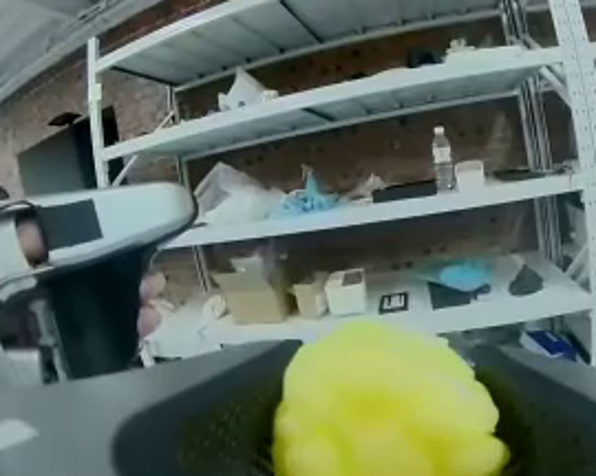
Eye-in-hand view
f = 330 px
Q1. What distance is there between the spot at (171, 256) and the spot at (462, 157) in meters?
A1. about 1.89 m

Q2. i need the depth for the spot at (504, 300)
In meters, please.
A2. about 1.00 m

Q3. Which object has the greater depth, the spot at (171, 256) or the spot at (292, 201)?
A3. the spot at (171, 256)

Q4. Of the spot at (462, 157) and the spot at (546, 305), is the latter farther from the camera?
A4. no

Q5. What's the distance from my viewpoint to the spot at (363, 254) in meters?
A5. about 1.74 m

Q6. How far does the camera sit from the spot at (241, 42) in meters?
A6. about 1.42 m

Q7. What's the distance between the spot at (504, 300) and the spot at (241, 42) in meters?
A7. about 1.56 m

